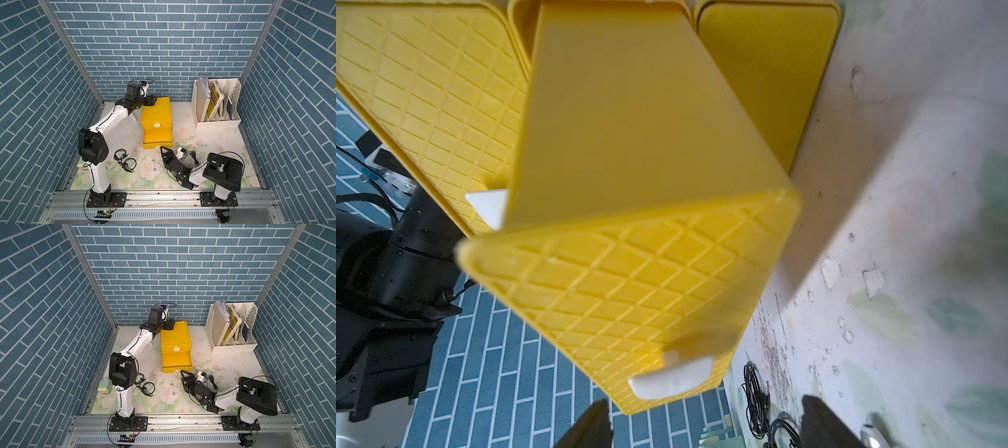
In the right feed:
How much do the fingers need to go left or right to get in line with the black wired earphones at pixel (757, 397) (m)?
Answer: right by 0.070 m
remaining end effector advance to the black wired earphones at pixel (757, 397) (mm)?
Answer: approximately 162 mm
